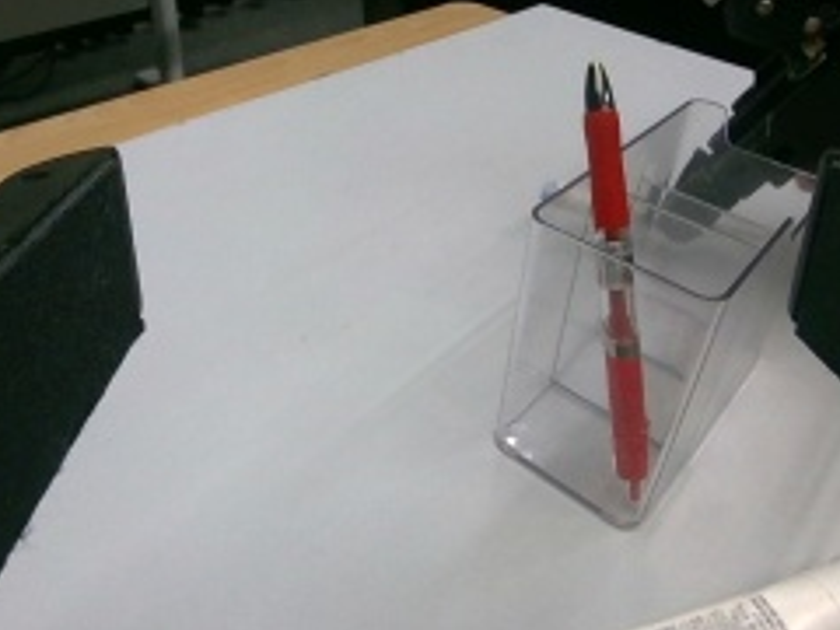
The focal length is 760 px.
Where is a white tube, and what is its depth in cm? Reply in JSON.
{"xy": [834, 600], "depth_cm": 21.5}
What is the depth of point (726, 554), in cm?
25.2
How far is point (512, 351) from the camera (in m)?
0.258
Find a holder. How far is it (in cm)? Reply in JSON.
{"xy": [715, 243], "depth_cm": 27.1}
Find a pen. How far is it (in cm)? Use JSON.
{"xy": [603, 120], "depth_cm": 24.4}
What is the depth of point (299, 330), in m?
0.334
